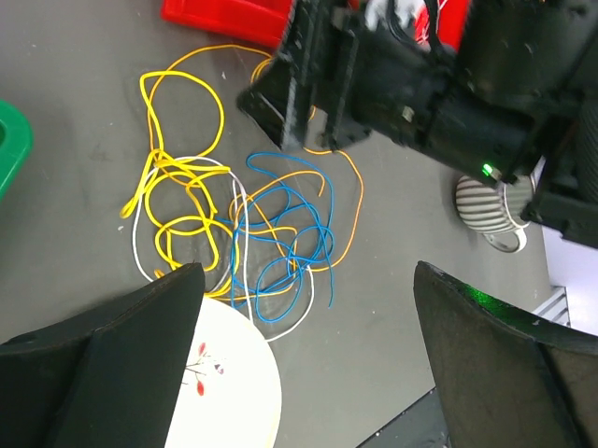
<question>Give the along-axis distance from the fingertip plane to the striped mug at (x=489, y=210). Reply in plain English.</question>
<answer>The approach depth from the fingertips to the striped mug at (x=489, y=210) is about 23.6cm.</answer>
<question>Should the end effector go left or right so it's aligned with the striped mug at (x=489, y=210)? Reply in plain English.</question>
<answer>Horizontally, the striped mug at (x=489, y=210) is offset from the gripper to the right.</answer>
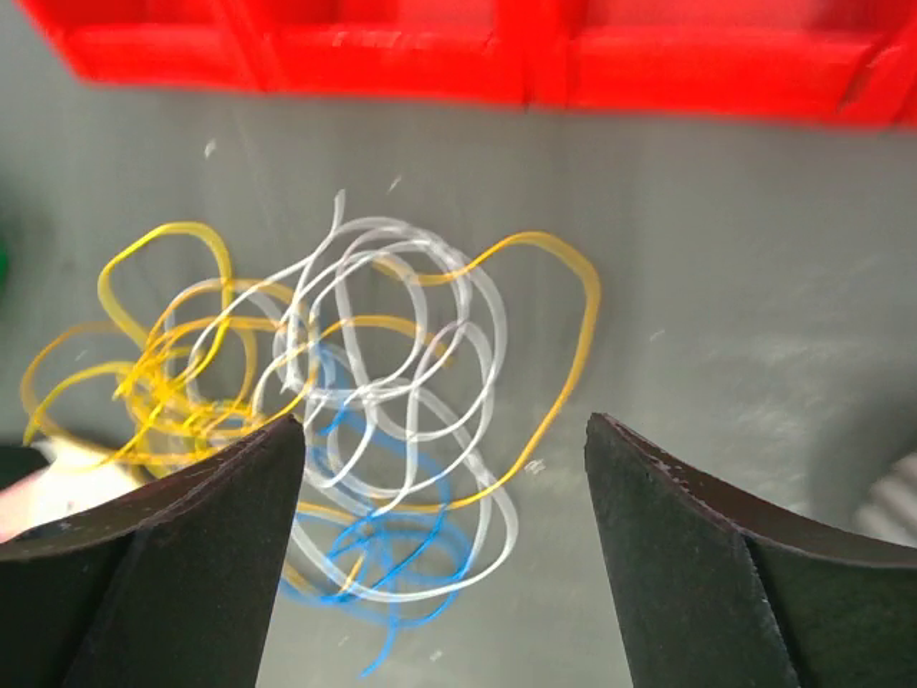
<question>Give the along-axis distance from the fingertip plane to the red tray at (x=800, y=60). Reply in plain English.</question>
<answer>The approach depth from the fingertips to the red tray at (x=800, y=60) is about 10.0cm.</answer>
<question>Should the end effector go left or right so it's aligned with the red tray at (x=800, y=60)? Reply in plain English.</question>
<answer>Horizontally, the red tray at (x=800, y=60) is offset from the gripper to the right.</answer>
